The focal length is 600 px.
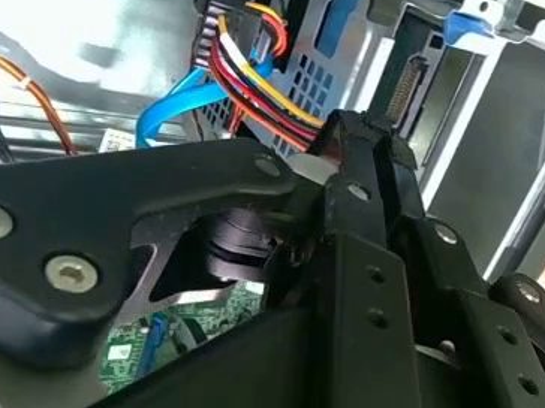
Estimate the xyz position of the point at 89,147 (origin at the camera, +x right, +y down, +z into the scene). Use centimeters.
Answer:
(-9.4, -3.0, 31.5)

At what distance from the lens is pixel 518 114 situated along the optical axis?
235mm

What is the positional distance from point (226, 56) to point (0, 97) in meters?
0.151

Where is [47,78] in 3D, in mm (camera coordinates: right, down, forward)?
(-107, -60, 291)

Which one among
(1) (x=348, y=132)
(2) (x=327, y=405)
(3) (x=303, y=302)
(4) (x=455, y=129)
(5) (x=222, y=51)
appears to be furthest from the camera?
(4) (x=455, y=129)

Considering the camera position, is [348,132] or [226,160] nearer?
[226,160]

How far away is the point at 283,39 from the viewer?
22.5cm

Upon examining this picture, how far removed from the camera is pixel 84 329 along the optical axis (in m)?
0.068

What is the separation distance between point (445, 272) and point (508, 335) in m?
0.019

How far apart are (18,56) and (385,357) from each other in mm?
257

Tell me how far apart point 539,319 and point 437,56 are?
0.102 metres

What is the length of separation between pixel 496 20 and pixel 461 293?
0.113 meters

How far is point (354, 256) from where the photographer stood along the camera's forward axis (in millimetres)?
92

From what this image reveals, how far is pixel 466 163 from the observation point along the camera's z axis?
26.4 centimetres

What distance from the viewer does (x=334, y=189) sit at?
11.6 cm

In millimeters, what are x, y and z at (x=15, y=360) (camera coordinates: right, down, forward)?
(-28, 17, 69)

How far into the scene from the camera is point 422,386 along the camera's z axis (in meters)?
0.083

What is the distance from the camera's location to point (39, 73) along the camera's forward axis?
288 millimetres

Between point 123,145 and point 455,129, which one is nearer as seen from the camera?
point 455,129

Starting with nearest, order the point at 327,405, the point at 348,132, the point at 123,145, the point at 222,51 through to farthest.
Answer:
the point at 327,405, the point at 348,132, the point at 222,51, the point at 123,145

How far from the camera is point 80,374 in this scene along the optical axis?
0.234ft
